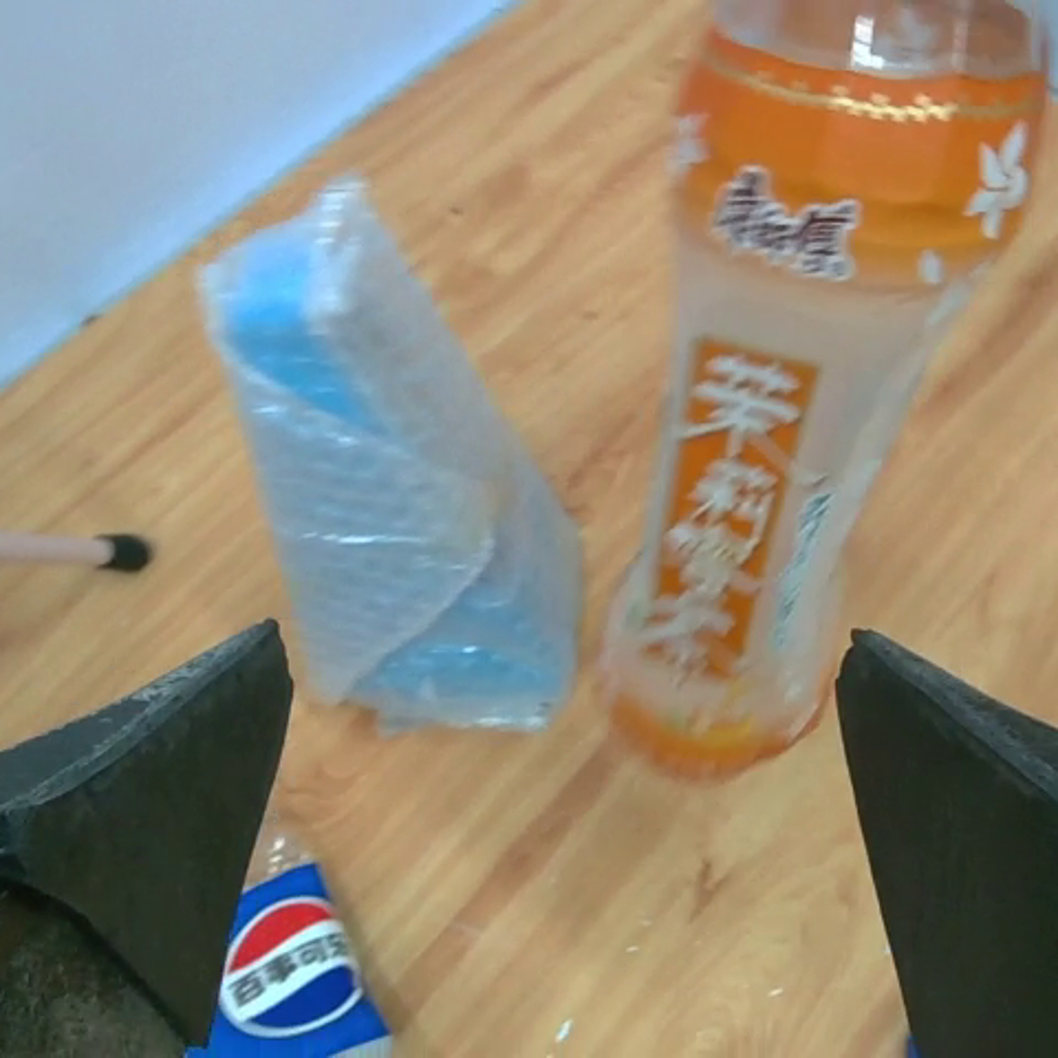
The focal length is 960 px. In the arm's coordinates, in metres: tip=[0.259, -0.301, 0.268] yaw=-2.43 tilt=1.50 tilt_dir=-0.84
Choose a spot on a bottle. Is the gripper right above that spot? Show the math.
Bottle: pixel (856, 122)
Going straight down, the gripper lands at: (673, 965)
Offset right in the image ≈ 0.049 m
Offset up in the image ≈ 0.050 m
Image right, in the arm's axes = (cos(yaw), sin(yaw)) = (cos(-2.43), sin(-2.43)) = (-0.757, -0.653)
Image up, in the arm's axes = (-sin(yaw), cos(yaw)) = (0.653, -0.757)
Move = offset right × image right + offset up × image up = 0.049 × (-0.757, -0.653) + 0.050 × (0.653, -0.757) = (-0.004, -0.070) m
New position = tip + move = (0.259, -0.301) + (-0.004, -0.070) = (0.255, -0.371) m
Length of the move = √((-0.004)² + (-0.070)²) = 0.070 m
Lined up (within 0.02 m)? 0.070 ≥ 0.02, so no
